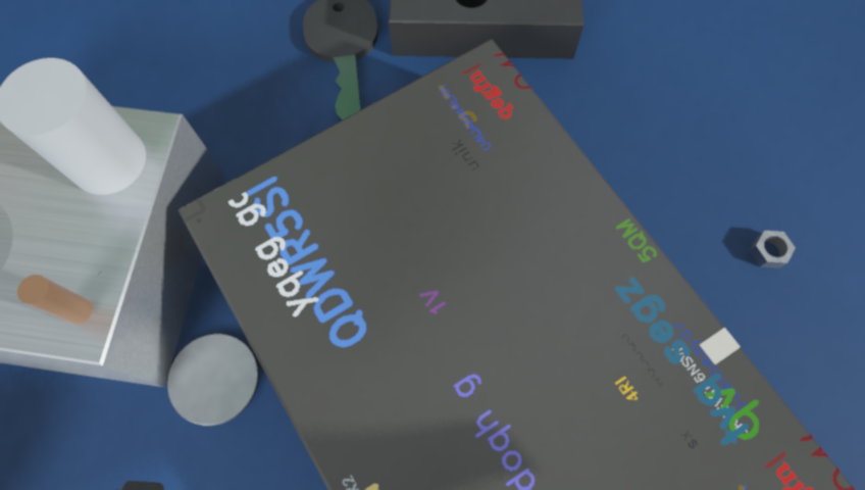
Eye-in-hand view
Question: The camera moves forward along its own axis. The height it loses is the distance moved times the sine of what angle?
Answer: 70°

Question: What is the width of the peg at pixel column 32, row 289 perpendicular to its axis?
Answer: 0.006 metres

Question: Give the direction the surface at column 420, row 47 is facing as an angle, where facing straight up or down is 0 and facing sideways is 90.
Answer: 90°

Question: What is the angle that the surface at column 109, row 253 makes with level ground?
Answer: 0°

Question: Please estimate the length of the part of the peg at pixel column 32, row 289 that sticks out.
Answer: 0.018 metres

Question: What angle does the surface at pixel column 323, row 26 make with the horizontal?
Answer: 0°

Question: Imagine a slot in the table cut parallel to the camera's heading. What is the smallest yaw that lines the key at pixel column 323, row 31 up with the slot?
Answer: 4°

